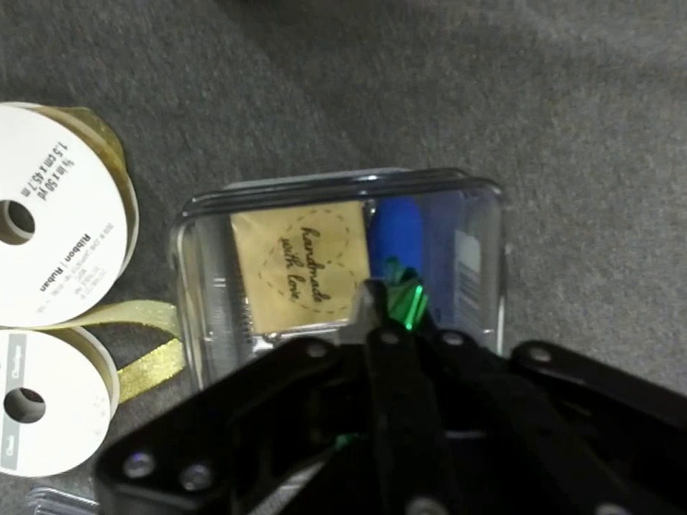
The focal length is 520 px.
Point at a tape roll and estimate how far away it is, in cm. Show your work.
Position in the image: (2, 156)
Endpoints: (12, 104), (16, 326)
Size in the image = √((16 − 12)² + (326 − 104)²) = 222 px
Real size ≈ 10.0 cm
Distance = focal length × real size ÷ size in the image = 520 × 10.0 ÷ 222 = 23.4 cm
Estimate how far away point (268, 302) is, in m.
0.212
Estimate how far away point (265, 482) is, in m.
0.105
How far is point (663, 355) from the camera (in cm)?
29.1
